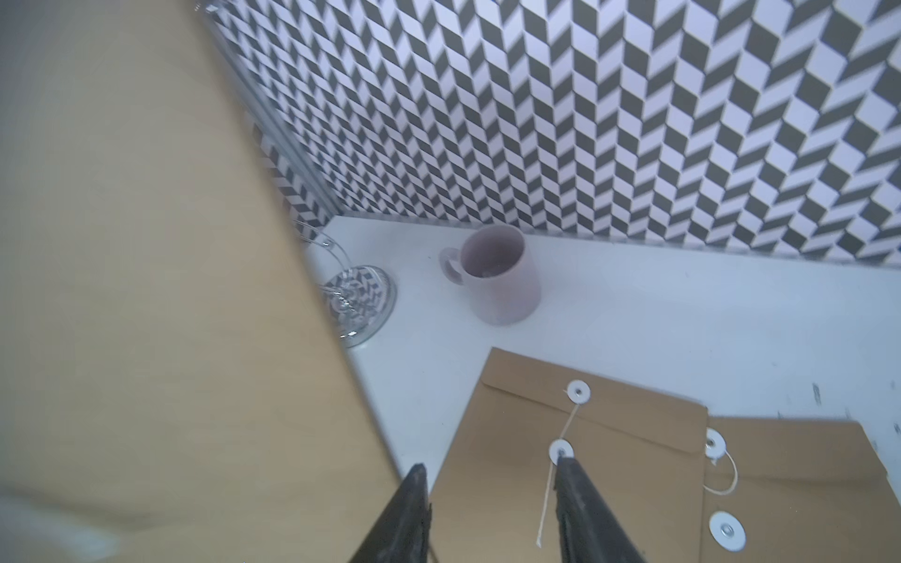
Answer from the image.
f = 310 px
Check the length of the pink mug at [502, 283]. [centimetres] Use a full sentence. From one end to the other, the pink mug at [502, 283] is roughly 13 centimeters.
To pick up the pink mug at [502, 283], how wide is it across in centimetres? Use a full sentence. In reality, the pink mug at [502, 283] is 9 centimeters wide.
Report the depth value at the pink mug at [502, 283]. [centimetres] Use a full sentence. The depth of the pink mug at [502, 283] is 37 centimeters.
